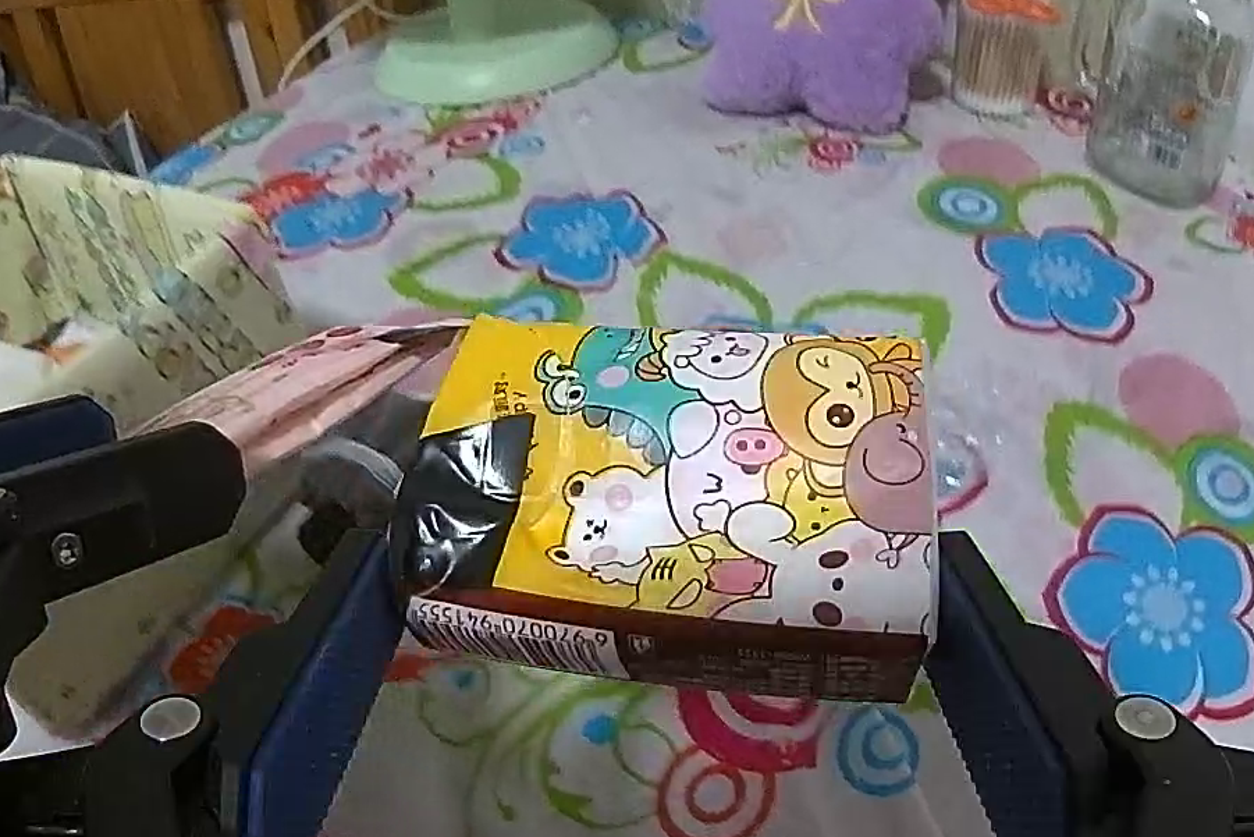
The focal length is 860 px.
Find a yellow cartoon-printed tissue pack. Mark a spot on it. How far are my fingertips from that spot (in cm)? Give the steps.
Where the fingertips would meet: at (662, 558), depth ≈ 12.9 cm
Yellow cartoon-printed tissue pack: at (713, 509), depth ≈ 10.9 cm
Ahead = object depth - fingertip depth = 10.9 - 12.9 = -2.0 cm
Right of the fingertips ≈ 0.6 cm
Down from the fingertips ≈ -1.2 cm
Total distance = sqrt(ahead^2 + right^2 + down^2) = sqrt((-2.0)^2 + 0.6^2 + (-1.2)^2) = 2.4 cm
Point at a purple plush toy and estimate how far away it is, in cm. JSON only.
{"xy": [820, 18], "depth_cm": 43.7}
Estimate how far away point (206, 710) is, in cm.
7.3
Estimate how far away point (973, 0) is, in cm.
41.3
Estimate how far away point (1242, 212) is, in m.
0.39
